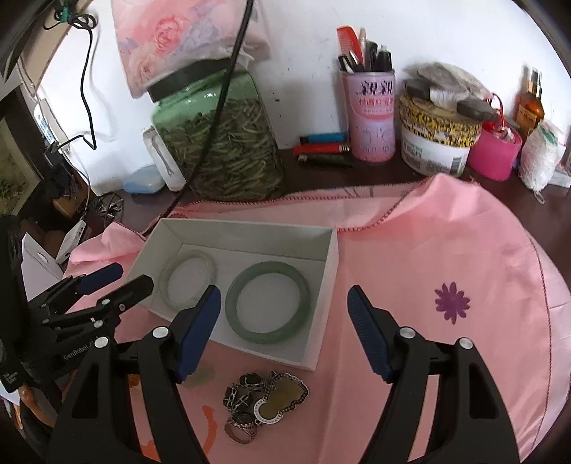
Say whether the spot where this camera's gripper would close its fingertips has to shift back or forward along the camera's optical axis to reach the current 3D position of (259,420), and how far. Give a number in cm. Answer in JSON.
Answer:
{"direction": "back", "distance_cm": 2.1}

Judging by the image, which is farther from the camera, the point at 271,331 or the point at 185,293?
the point at 185,293

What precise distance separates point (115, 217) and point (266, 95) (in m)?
0.39

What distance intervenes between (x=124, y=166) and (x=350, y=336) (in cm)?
54.7

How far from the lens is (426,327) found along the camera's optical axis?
0.13m

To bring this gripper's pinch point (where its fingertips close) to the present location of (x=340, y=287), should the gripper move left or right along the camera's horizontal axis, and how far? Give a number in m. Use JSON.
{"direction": "right", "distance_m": 0.044}

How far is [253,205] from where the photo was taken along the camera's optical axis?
0.23 meters

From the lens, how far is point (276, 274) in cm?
18.9

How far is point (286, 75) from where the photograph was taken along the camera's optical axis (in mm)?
234

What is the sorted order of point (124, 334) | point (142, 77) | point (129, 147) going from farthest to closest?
point (129, 147), point (124, 334), point (142, 77)

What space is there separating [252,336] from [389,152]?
253 millimetres

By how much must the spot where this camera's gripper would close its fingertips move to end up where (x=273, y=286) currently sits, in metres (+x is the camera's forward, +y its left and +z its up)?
(0.053, 0.010, -0.008)

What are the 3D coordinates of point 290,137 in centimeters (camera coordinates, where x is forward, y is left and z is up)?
(31.2, -1.0, 14.6)

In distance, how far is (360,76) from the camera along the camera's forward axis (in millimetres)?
170

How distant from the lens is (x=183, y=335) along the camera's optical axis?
0.07 m

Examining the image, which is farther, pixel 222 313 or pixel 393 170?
pixel 393 170

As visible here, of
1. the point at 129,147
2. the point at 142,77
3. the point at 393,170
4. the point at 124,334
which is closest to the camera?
the point at 142,77

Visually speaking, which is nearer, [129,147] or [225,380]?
[225,380]

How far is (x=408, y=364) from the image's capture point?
5.3cm

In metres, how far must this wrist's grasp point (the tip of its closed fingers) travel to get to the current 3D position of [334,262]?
0.05

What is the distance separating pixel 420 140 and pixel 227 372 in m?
0.29

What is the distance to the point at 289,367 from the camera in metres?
0.14

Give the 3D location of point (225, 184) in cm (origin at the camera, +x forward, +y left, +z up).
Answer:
(21.4, 5.9, 5.0)

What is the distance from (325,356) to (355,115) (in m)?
0.24

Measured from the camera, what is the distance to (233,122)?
16.6 centimetres

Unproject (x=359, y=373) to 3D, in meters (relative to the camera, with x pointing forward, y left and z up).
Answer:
(0.121, -0.052, -0.096)

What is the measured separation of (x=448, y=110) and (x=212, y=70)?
0.759 ft
